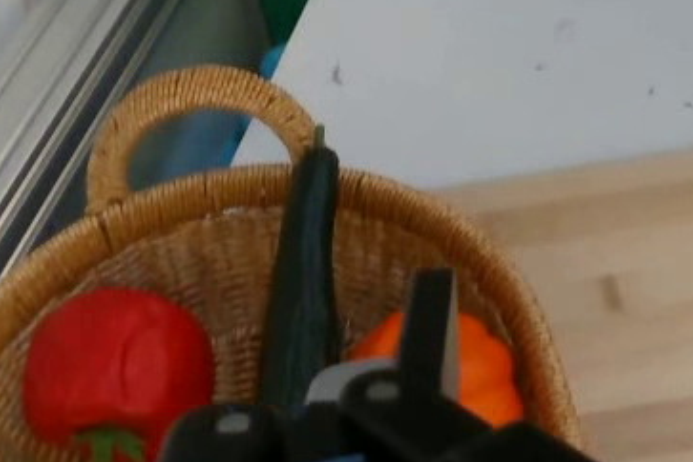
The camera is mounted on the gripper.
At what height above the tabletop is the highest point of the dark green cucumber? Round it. 10 cm
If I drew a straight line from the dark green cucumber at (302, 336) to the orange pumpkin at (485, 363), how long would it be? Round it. 8 cm
